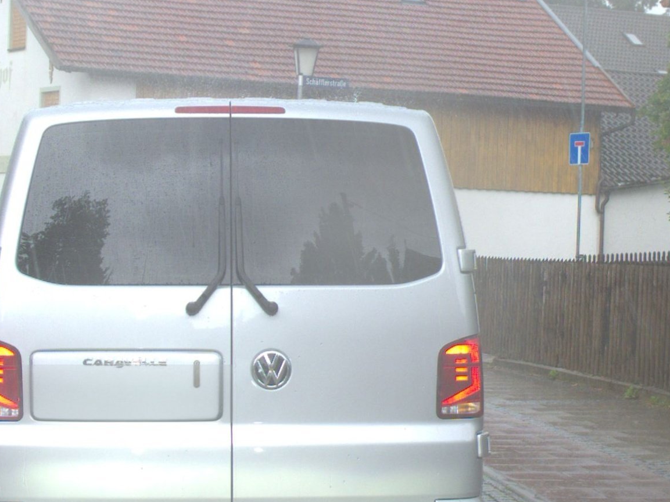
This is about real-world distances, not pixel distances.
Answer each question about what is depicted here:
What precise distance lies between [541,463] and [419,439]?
42 cm

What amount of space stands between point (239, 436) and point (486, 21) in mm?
45063

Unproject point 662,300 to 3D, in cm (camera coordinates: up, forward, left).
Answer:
(-40, 1639, -268)

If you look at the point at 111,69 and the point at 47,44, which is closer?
the point at 111,69

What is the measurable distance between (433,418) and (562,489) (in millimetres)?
487

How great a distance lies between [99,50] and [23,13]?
522cm

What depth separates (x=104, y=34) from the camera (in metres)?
44.3

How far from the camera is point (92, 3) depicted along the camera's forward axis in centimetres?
4554

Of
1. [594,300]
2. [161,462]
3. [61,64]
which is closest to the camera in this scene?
[161,462]

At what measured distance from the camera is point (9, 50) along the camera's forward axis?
160ft

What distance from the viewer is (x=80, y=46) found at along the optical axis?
143 ft

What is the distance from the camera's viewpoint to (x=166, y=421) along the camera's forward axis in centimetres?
663

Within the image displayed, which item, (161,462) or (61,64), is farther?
(61,64)

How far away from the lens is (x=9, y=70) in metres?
48.8

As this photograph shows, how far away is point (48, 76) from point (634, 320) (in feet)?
104

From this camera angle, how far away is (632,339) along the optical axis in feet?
55.6

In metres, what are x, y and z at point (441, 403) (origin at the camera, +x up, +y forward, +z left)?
(-0.51, 6.71, -0.36)

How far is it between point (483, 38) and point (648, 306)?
33.9 metres

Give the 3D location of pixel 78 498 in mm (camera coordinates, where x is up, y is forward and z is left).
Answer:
(-815, 6583, 851)

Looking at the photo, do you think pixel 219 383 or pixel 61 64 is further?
pixel 61 64

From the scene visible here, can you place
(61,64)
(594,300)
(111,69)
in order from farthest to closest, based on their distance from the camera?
(61,64), (111,69), (594,300)

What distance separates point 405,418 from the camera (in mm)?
6698

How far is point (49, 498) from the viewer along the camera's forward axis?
655 centimetres
